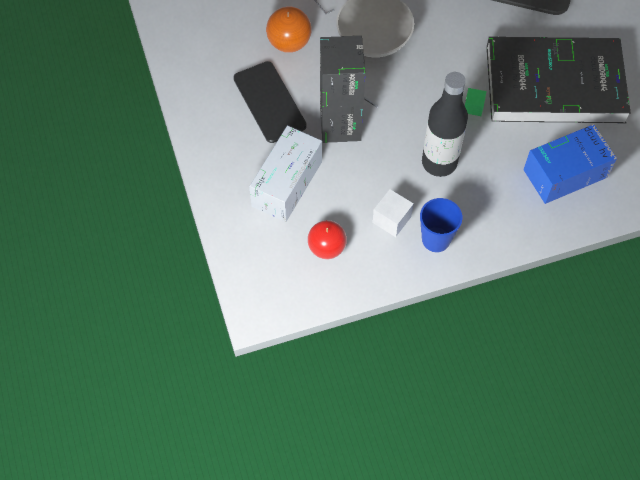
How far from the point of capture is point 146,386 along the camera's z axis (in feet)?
7.788

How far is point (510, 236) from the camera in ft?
5.590

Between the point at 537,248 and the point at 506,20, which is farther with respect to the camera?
the point at 506,20

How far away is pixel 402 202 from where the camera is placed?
1.680 m

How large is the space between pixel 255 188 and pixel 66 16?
1.403 metres

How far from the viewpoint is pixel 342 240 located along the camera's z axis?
165.1cm

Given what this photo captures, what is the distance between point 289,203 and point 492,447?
911 mm

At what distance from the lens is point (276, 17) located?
181.5 centimetres

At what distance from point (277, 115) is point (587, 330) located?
3.353 feet

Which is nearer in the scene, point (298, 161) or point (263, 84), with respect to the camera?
point (298, 161)

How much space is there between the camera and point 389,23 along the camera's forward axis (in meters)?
1.886

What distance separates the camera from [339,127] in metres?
1.742

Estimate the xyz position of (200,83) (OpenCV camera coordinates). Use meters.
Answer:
(-0.206, -0.270, 1.837)

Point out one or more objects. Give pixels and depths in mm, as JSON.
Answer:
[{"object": "book", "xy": [557, 80], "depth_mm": 1803}, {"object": "cup", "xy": [439, 222], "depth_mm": 1694}]

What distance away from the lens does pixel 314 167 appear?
5.687 ft

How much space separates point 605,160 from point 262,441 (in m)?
1.022

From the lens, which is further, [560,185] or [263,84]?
[263,84]

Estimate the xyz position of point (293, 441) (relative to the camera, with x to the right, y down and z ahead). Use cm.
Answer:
(-5.8, 43.9, 231.7)
